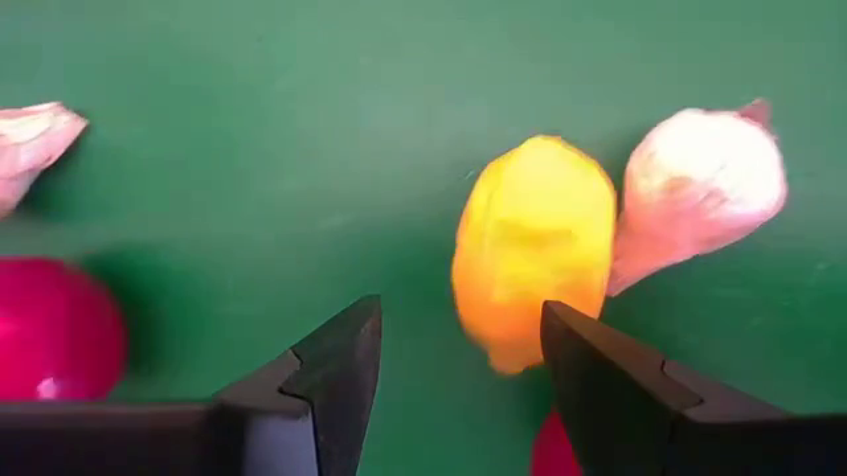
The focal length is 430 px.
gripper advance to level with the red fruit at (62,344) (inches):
0.9
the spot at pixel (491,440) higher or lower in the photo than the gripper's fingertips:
lower
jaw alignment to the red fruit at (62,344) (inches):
5.1 left, then 1.0 down
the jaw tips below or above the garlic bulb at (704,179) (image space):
below
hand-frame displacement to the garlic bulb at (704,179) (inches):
2.5 right, then 1.2 up, then 0.6 forward
